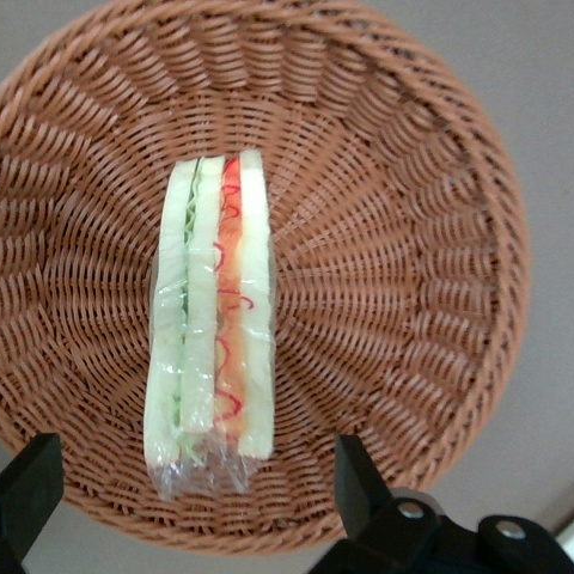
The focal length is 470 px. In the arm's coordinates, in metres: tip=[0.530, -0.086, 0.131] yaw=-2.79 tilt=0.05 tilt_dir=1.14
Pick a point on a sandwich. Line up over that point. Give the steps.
Sandwich: at (211, 312)
Going straight down, the gripper lands at: (202, 437)
Error right in the picture ≈ 0.001 m
Error up in the picture ≈ 0.040 m
Picture right, in the arm's axes = (cos(yaw), sin(yaw)) = (cos(-2.79), sin(-2.79)) = (-0.939, -0.344)
Picture up, in the arm's axes = (-sin(yaw), cos(yaw)) = (0.344, -0.939)
Move = error right * picture right + error up * picture up = 0.001 * (-0.939, -0.344) + 0.040 * (0.344, -0.939) = (0.013, -0.038) m
Goal = tip + move = (0.530, -0.086) + (0.013, -0.038) = (0.543, -0.124) m
Length of the move = sqrt(0.013^2 + (-0.038)^2) = 0.040 m
Already lined up (within 0.02 m)? 0.040 >= 0.02, so no
